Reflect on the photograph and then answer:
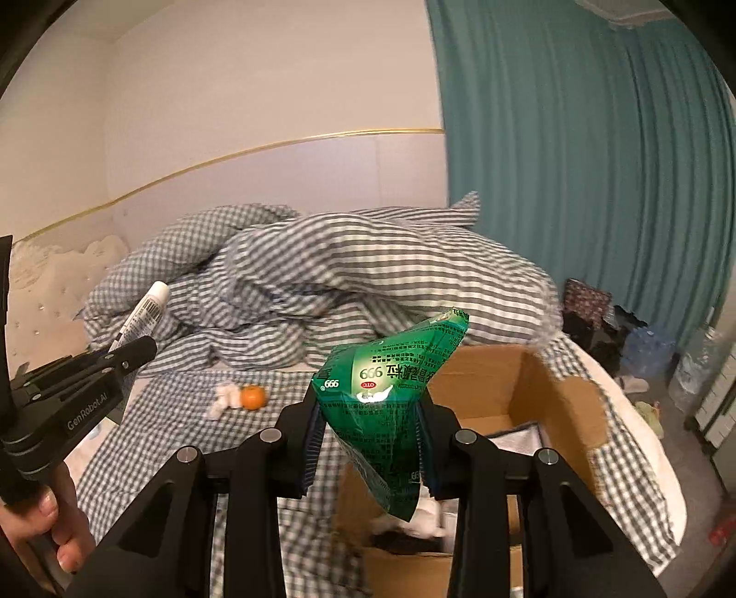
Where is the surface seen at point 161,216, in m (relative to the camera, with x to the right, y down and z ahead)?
(-1.228, -0.546, 1.301)

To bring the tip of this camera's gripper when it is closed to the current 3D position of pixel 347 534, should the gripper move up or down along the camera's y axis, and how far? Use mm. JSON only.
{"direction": "down", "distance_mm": 167}

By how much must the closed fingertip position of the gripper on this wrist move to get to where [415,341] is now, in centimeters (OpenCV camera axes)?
(1.6, -2.5, -2.7)

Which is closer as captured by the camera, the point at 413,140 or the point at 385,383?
the point at 385,383

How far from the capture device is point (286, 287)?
1.837ft

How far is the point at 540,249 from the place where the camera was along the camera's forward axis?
1.52 m

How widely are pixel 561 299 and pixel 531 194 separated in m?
0.82

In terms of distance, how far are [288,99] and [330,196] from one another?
0.56 metres

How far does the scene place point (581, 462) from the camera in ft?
0.66

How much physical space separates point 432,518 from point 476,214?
954mm

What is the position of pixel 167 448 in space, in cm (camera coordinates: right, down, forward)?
(-40.0, 28.0, 41.2)

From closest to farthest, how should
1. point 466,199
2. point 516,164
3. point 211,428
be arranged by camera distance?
point 211,428 → point 466,199 → point 516,164

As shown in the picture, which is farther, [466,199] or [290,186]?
[290,186]

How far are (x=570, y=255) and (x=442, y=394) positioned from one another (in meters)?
1.74

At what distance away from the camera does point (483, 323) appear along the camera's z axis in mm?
386

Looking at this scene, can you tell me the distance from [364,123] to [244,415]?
1.28 meters

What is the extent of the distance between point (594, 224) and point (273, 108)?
205.8 centimetres

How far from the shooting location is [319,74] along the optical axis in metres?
1.00

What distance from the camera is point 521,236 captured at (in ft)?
4.84

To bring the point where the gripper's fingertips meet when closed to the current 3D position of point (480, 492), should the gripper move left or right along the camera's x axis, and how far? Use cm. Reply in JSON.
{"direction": "right", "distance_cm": 2.5}

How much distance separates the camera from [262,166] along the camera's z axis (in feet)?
4.03

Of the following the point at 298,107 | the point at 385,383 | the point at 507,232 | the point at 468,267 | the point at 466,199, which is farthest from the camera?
the point at 507,232

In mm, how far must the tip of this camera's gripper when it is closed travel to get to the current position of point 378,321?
406

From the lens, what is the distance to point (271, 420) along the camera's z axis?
497 millimetres

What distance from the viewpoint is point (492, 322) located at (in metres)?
0.39

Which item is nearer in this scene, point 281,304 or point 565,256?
point 281,304

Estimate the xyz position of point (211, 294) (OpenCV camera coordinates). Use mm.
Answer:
(-380, -34, 619)
